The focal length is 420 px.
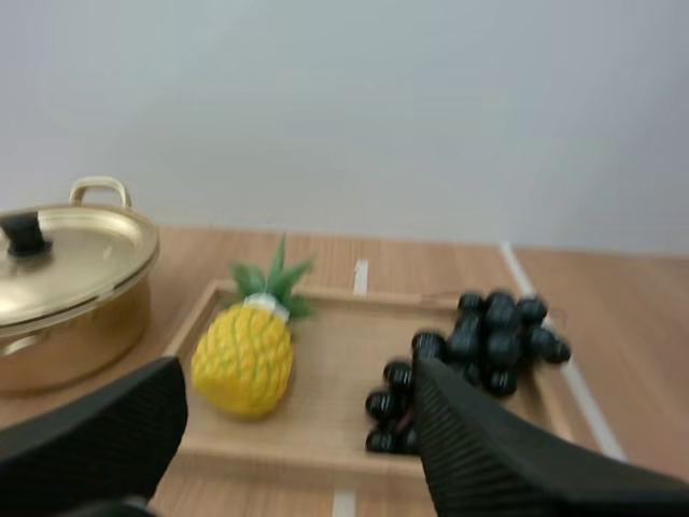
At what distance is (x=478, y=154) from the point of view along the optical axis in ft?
1.432

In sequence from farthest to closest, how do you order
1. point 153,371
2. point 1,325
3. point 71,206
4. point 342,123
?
point 342,123 > point 71,206 > point 1,325 > point 153,371

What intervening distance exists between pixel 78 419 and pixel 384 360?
9.75 inches

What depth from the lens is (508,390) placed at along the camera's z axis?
0.251 meters

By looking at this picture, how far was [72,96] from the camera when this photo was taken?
435mm

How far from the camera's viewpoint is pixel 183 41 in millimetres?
402

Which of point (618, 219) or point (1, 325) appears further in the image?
point (618, 219)

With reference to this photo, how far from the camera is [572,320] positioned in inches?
14.42

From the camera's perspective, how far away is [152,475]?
96 mm

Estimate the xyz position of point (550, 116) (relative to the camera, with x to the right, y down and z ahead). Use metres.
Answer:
(0.203, -0.146, 0.413)

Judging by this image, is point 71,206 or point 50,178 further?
point 50,178

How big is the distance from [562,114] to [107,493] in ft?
1.518

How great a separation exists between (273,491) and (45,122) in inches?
18.15

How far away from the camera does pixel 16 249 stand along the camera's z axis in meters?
0.282

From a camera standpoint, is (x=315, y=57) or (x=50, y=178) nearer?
(x=315, y=57)

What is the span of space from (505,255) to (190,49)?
390 millimetres

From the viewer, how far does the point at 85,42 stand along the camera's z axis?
40.7 centimetres

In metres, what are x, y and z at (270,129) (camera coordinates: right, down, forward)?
(-0.081, -0.140, 0.439)

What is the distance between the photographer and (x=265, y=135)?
44.2cm

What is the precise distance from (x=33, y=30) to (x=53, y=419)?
48.6cm

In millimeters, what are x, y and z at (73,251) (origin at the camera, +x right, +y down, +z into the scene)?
(-198, -8, 299)

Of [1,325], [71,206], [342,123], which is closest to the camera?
[1,325]

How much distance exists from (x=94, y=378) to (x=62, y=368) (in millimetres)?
24
